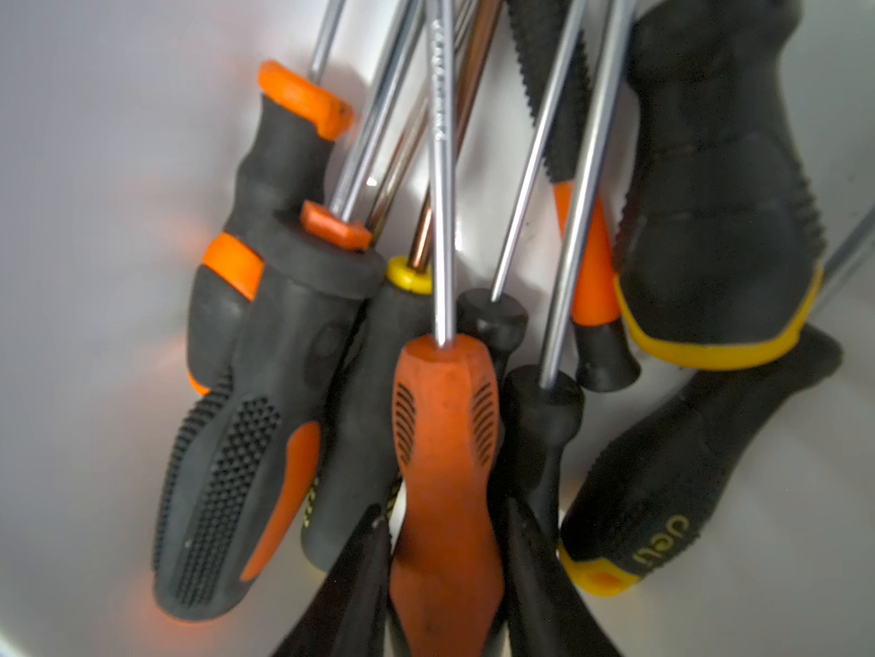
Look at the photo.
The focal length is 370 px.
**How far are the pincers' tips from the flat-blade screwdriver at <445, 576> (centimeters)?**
Around 2.5 centimeters to the flat-blade screwdriver at <445, 576>.

